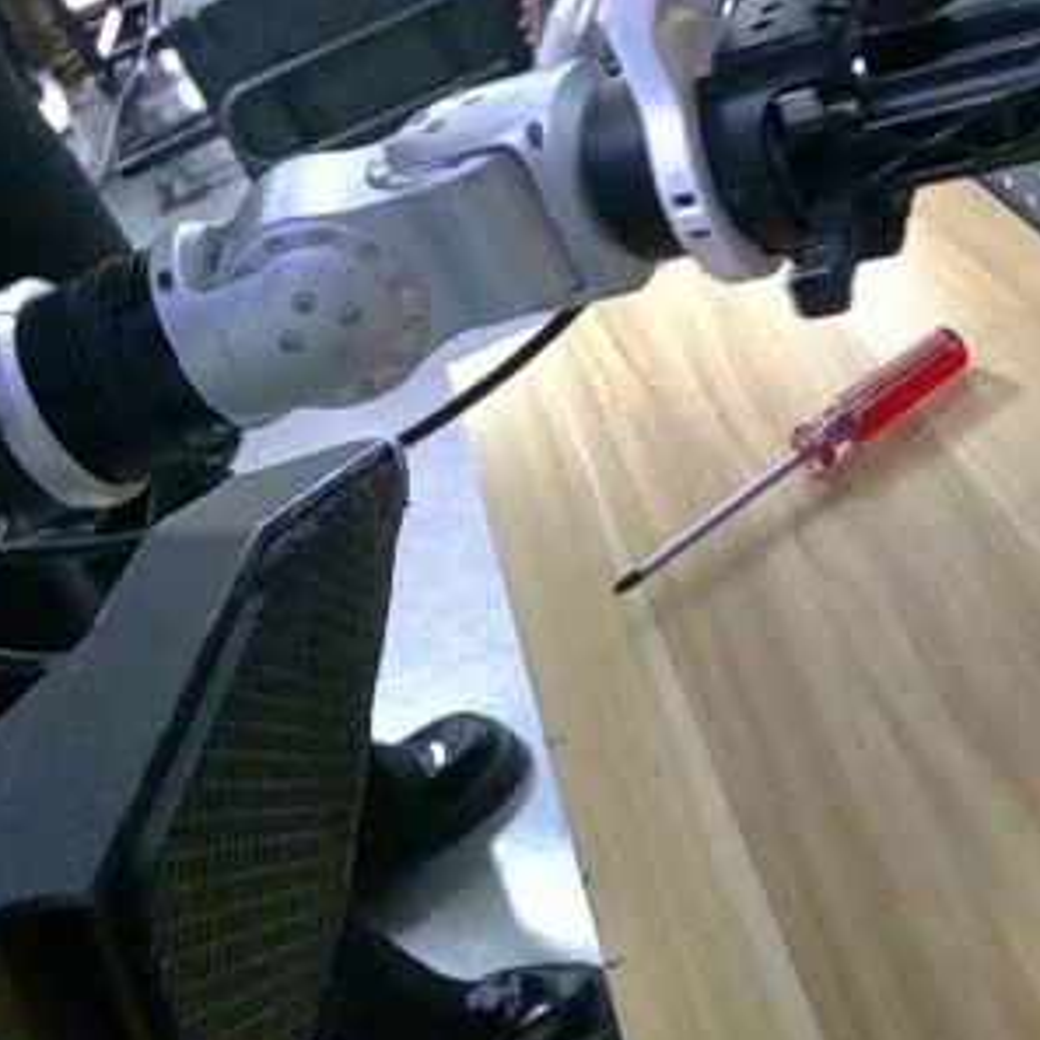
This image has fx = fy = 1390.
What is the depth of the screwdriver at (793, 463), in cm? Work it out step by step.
Actual size: about 17.6 cm
Opposite edges: (615, 594), (962, 340)
Size in the image = sqrt((962 - 615)^2 + (594 - 340)^2) = 430 px
Distance = focal length * actual size / size in the image = 1390 * 17.6 / 430 = 56.9 cm
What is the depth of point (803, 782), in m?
0.453
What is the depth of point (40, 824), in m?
0.061
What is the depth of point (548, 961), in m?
1.195
